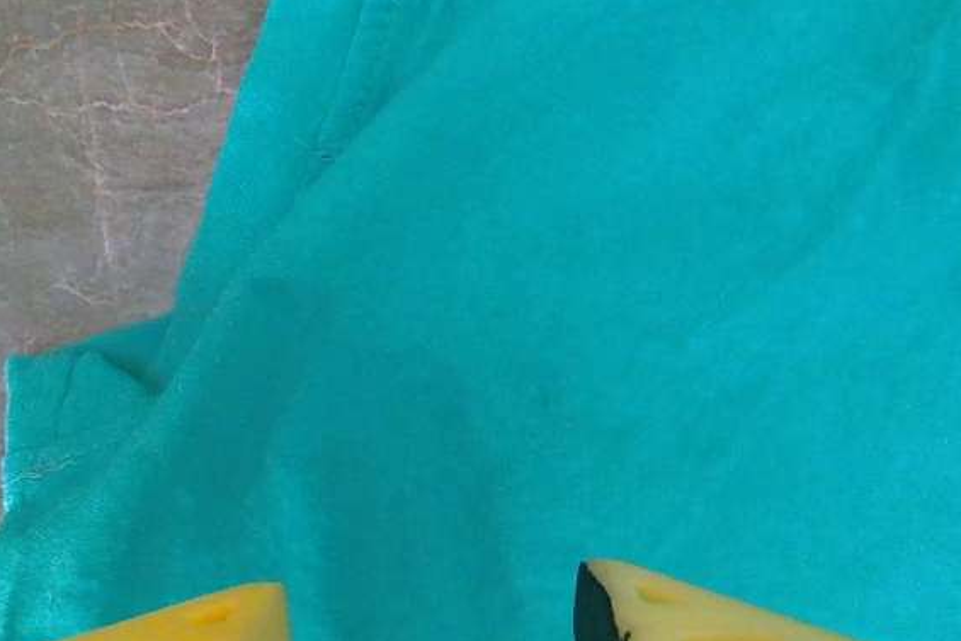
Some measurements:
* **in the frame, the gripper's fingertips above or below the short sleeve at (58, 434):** below
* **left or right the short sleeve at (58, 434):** left
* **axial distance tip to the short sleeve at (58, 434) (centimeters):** 3.6
